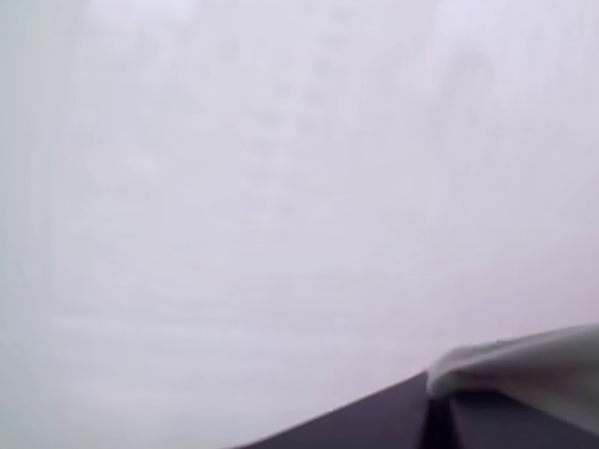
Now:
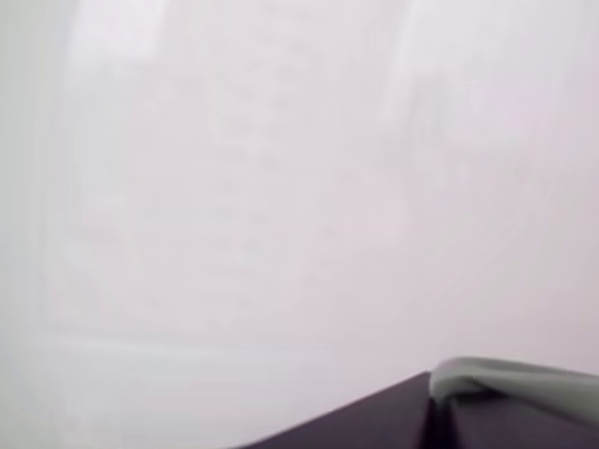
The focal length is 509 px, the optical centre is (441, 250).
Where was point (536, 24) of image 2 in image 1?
out of view
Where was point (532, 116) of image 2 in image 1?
out of view
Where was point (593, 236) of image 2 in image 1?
out of view
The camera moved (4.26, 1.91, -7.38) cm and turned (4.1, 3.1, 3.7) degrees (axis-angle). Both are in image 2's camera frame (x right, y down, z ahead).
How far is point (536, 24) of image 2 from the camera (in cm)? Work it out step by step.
Same point in image 1: out of view, so can't triangulate
Estimated depth ≈ 56.3 cm
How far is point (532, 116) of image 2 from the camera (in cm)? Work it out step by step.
Same point in image 1: out of view, so can't triangulate
Estimated depth ≈ 60.2 cm
